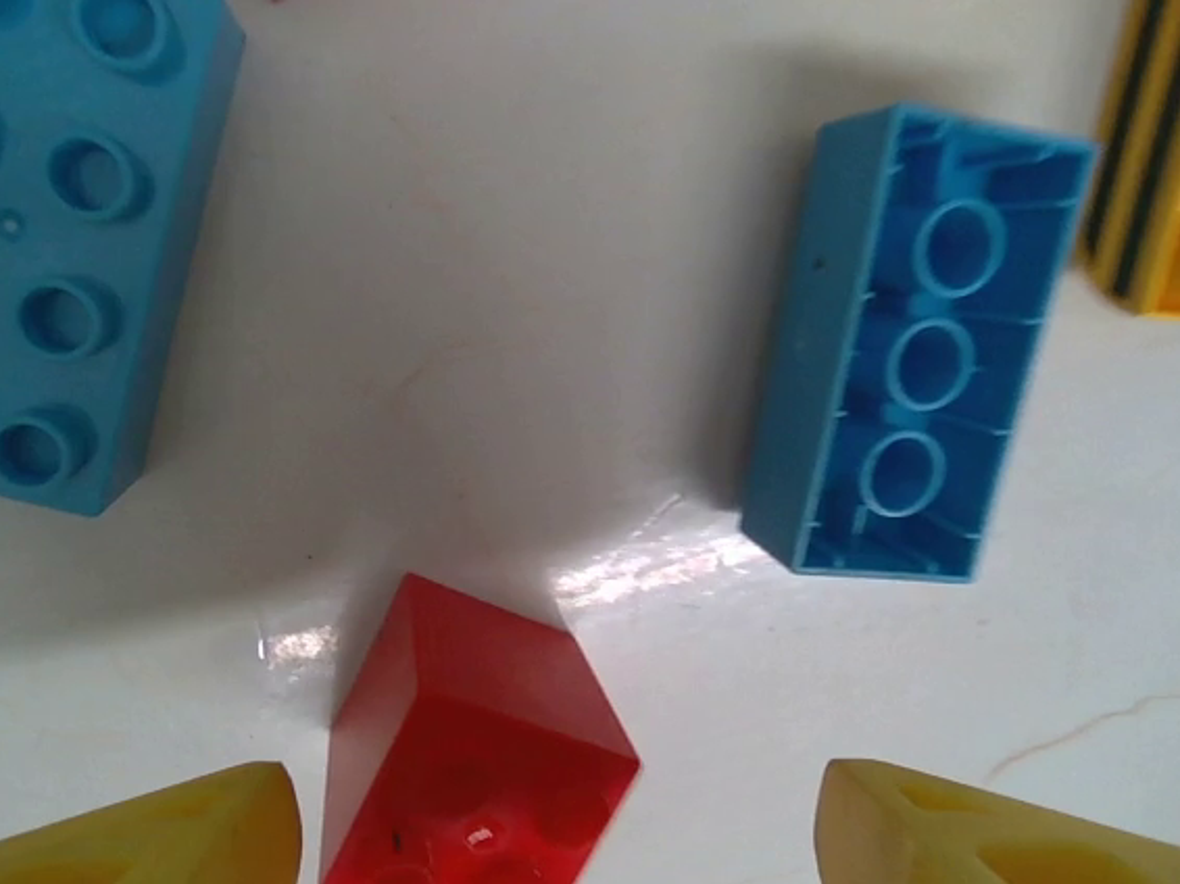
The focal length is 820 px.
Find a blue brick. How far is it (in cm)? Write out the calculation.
Location: (939, 217)
Endpoints: (859, 574), (963, 117)
Size in pixels = sqrt((963 - 859)^2 + (574 - 117)^2) = 469 px
Physical size ≈ 6.3 cm
Distance from the camera = focal length * physical size / size in pixels = 820 * 6.3 / 469 = 11.0 cm
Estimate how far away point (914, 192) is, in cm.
11.2
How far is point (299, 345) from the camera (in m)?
0.118
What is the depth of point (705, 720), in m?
0.151
